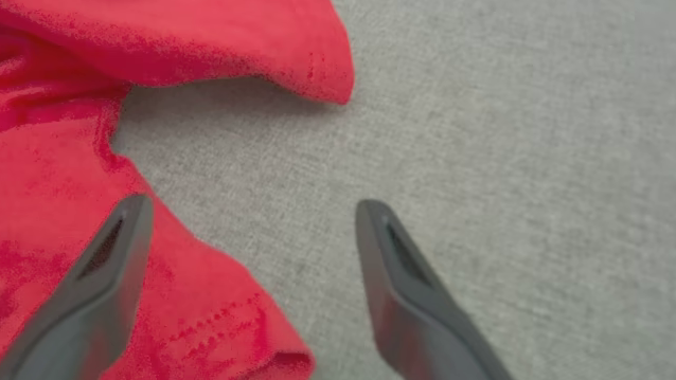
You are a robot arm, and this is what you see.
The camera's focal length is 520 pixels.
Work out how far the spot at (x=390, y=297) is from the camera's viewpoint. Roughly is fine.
Approx. 8 cm

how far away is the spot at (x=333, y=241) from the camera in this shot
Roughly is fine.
Approx. 14 cm

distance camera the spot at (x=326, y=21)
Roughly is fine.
Approx. 17 cm

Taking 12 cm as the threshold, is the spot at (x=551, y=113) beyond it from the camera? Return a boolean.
True

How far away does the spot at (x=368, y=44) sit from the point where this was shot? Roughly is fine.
Approx. 20 cm

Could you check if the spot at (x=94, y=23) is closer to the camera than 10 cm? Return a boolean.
False

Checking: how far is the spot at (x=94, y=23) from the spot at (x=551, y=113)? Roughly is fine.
Approx. 15 cm

